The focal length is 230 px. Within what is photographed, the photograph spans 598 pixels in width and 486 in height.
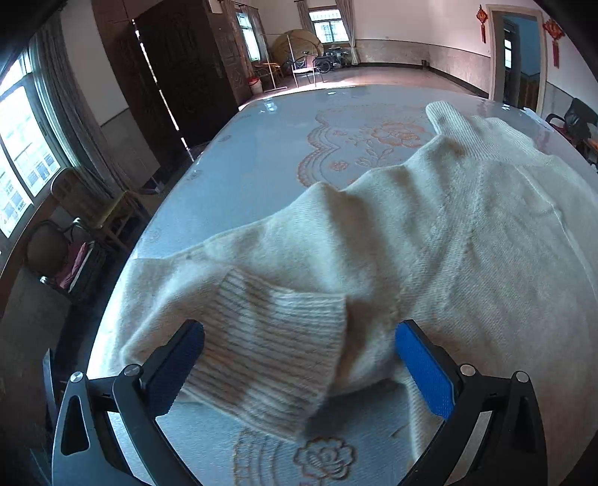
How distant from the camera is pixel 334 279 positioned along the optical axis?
0.443 feet

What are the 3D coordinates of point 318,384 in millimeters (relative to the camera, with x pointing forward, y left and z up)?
(98, -9, -64)

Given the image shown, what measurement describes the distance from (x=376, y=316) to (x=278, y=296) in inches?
2.22

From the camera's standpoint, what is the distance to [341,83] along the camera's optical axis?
357.3 centimetres

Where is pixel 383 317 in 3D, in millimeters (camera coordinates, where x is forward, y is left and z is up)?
(116, -46, -35)

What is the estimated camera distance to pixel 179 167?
99.55 inches

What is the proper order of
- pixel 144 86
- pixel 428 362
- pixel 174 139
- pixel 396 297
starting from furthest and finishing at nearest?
1. pixel 174 139
2. pixel 144 86
3. pixel 396 297
4. pixel 428 362

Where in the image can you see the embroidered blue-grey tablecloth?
(261, 157)

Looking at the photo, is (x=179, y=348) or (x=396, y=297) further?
(x=396, y=297)

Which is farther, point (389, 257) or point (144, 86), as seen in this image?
point (144, 86)

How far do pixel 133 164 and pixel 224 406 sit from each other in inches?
104.29

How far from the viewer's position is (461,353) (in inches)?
3.53

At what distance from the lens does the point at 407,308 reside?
11.6cm

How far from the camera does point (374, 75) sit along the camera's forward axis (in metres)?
3.92

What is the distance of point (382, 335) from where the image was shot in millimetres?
110

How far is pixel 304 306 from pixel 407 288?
0.06m

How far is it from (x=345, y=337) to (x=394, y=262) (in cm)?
5.6

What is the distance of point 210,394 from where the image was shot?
0.10 metres
